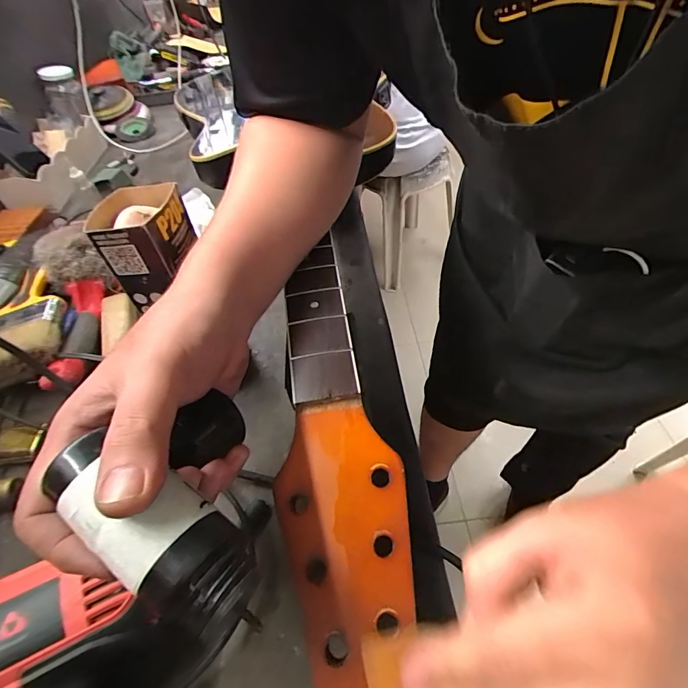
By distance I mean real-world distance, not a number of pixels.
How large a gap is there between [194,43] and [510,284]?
123.8 centimetres

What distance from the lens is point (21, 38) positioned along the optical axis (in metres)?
0.699

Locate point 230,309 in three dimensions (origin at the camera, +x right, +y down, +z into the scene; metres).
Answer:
(-0.069, -0.021, 0.245)

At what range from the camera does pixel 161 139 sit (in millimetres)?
882

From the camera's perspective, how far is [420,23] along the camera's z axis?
22.3 cm

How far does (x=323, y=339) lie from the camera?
0.948 feet

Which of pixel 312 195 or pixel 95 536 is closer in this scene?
pixel 95 536

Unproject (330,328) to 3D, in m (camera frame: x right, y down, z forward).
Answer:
(-0.010, -0.011, 0.294)

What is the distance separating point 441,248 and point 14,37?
1.409 metres

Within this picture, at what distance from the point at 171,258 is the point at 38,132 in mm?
660

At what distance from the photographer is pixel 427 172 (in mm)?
1313

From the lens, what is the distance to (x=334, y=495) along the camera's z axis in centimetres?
23.0

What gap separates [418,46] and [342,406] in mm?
219

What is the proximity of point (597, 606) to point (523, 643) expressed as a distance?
31mm

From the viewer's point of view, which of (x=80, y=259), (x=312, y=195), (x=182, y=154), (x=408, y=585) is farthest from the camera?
(x=182, y=154)

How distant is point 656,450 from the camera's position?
1035 mm

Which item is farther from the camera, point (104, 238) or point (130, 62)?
point (130, 62)

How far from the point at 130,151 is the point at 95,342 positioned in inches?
20.84

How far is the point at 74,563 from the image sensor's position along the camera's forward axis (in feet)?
0.560

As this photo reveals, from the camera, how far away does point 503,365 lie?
0.577m

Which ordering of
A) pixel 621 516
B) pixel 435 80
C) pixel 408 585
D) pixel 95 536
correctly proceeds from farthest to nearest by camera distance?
1. pixel 435 80
2. pixel 408 585
3. pixel 621 516
4. pixel 95 536

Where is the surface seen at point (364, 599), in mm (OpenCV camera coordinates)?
(10, 130, 206)

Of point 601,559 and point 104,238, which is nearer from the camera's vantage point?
point 601,559
